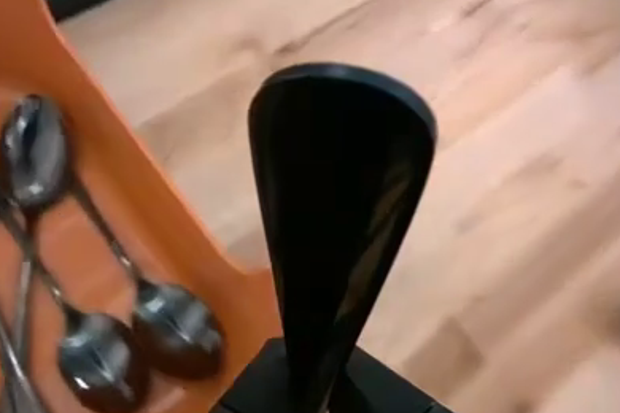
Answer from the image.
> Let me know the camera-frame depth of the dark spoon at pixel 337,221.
~68 mm
